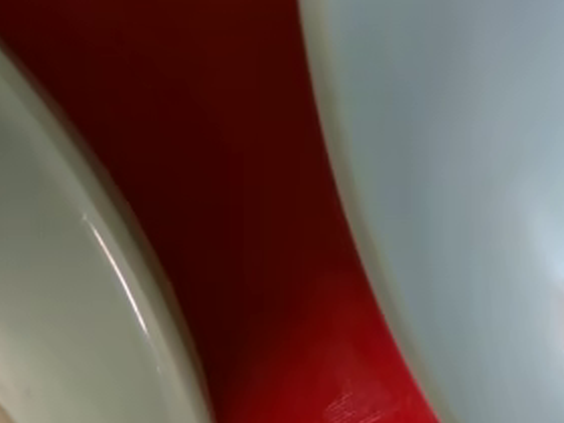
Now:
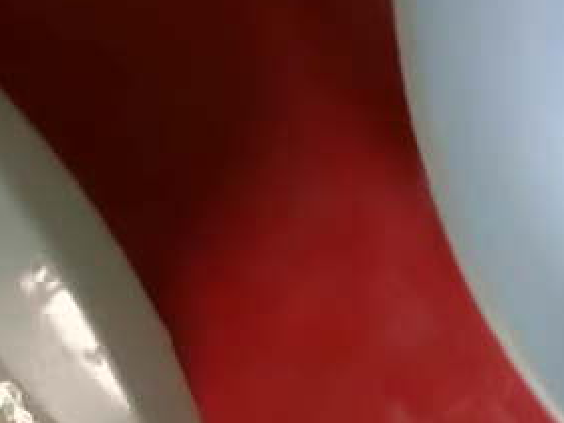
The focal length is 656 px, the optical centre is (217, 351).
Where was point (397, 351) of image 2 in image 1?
out of view
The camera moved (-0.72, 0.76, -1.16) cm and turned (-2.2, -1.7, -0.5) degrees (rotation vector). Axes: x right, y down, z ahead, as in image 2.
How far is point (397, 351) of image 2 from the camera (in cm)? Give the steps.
In image 1: out of view, so can't triangulate
Estimated depth ≈ 10.5 cm
